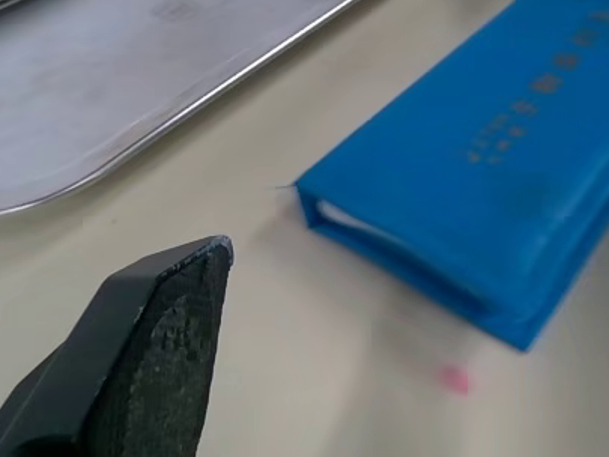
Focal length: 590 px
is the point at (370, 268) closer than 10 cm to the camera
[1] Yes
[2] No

2

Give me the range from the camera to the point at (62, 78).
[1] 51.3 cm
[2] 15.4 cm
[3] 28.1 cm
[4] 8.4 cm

3

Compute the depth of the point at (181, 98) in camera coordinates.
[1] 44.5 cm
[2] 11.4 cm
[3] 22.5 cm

3

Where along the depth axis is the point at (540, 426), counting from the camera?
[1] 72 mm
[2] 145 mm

2

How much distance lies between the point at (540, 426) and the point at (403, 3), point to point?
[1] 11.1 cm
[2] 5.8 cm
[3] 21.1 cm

3

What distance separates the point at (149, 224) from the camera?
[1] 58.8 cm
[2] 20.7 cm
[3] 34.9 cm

2

